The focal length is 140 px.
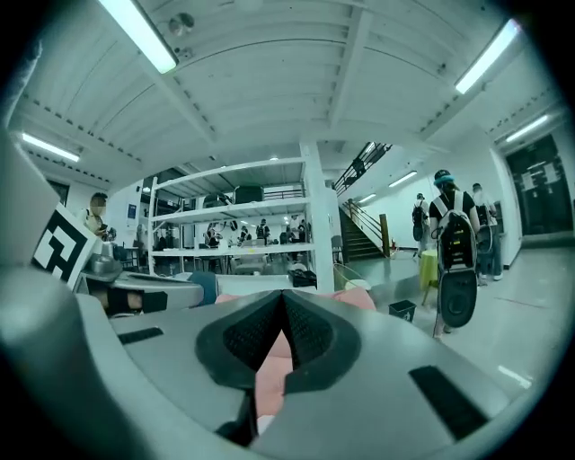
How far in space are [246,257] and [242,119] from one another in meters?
2.195

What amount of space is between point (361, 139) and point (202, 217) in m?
2.549

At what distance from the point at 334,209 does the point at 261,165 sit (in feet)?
8.724

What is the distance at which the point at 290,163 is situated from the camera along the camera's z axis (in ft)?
3.966

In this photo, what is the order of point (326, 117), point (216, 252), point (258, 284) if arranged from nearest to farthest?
point (216, 252) → point (258, 284) → point (326, 117)

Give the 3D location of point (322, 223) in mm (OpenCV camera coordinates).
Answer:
(421, -27, 1526)

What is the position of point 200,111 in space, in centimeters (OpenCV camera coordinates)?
(-114.0, -151.9, 130.6)

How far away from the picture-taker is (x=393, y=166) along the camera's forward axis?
3150 millimetres

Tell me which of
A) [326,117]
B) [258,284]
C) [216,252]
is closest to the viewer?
[216,252]

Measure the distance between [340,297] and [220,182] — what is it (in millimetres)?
1650

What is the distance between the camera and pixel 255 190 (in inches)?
49.88

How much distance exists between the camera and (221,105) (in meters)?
1.311

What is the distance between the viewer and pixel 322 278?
4.747 ft

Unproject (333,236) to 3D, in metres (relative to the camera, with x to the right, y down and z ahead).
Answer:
(1.107, 0.260, 3.058)

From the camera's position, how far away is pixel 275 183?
175.8 centimetres

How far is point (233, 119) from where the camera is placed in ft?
5.182

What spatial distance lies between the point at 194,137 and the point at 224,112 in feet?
2.373

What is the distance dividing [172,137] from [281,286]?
9.046ft

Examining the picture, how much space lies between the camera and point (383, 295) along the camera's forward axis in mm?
1391

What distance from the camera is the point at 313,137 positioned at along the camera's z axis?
179.4 cm

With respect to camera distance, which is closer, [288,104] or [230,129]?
[288,104]

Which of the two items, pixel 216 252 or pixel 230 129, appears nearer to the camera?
pixel 216 252

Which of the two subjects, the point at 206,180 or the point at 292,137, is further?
the point at 292,137
